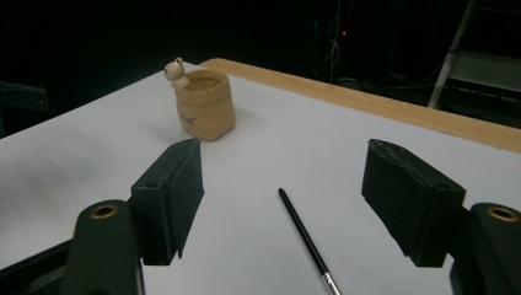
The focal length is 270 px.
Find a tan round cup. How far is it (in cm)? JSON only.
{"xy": [205, 103], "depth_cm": 33.4}
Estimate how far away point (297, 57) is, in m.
1.64
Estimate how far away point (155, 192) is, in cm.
6.8
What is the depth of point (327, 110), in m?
0.41
